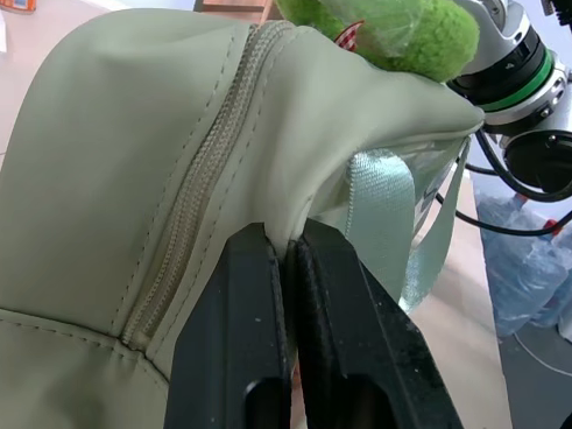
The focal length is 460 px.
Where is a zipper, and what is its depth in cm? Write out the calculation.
Location: (207, 164)
Edges: (131, 345), (273, 22)
Apparent span = √((273 - 131)² + (345 - 22)²) = 353 px
Physical span ≈ 8.8 cm
Distance from the camera = focal length · physical span / apparent span = 460 · 8.8 / 353 = 11.5 cm
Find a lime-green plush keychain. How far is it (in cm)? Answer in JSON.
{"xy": [402, 27], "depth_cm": 12.9}
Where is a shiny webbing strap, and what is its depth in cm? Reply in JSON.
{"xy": [379, 231], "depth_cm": 11.7}
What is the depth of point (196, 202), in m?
0.109
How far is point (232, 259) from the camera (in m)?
0.074
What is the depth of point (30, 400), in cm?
12.0
